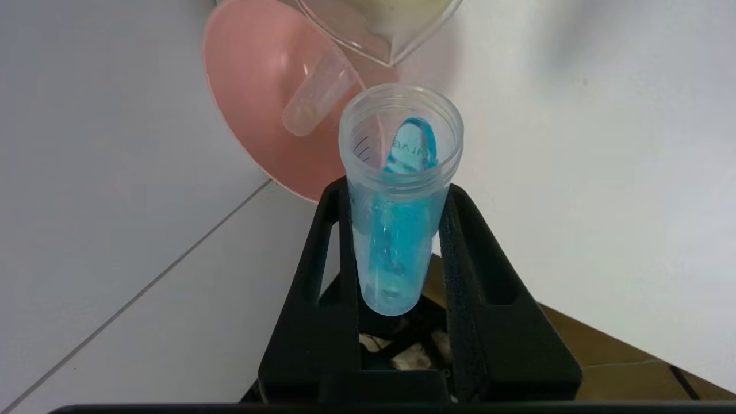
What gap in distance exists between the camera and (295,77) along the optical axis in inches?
11.63

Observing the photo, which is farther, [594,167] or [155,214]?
[155,214]

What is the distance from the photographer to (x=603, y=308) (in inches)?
11.93

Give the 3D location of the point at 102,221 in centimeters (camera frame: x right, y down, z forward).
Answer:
(-21.0, 1.3, 29.4)

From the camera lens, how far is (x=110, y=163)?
0.285 metres

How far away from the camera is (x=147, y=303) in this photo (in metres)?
0.356

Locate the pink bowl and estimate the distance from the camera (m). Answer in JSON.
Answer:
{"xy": [253, 120], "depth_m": 0.297}

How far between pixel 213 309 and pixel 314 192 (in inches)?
9.63

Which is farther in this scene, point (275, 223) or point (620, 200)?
point (275, 223)

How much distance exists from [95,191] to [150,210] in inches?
2.06

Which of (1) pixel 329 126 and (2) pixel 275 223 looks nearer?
(1) pixel 329 126

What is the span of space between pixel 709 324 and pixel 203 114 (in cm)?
43.6

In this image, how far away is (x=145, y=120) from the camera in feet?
0.979

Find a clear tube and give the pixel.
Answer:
(314, 95)

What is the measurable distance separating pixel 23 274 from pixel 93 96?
134 mm

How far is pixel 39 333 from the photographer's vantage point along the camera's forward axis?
28.0 centimetres

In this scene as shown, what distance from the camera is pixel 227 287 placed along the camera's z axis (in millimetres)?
450

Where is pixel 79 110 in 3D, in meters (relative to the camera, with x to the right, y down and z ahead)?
(-0.197, -0.065, 0.254)

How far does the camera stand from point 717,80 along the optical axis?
17.3 cm
